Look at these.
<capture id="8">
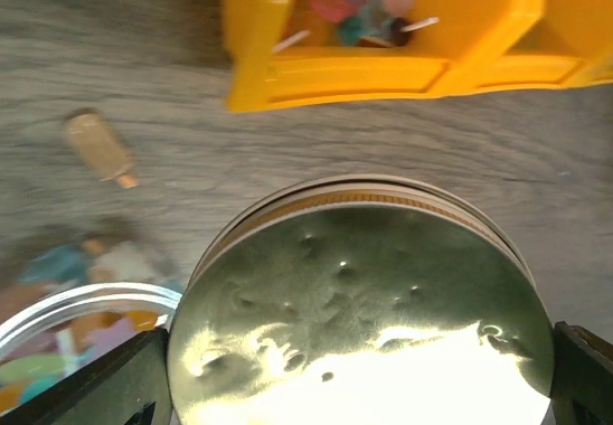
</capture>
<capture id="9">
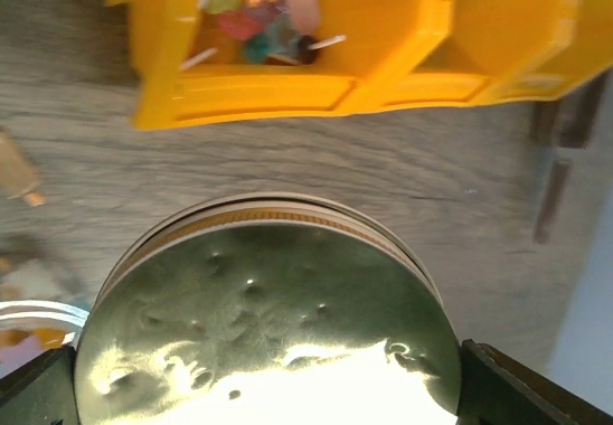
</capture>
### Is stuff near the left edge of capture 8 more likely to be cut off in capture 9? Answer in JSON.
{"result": "yes"}

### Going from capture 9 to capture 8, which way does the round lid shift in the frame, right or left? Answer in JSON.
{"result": "right"}

